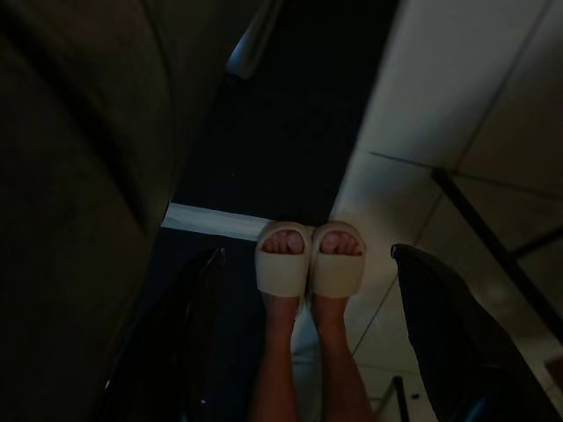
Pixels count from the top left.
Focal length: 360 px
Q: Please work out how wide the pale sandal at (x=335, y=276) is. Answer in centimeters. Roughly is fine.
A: Best guess: 10 cm.
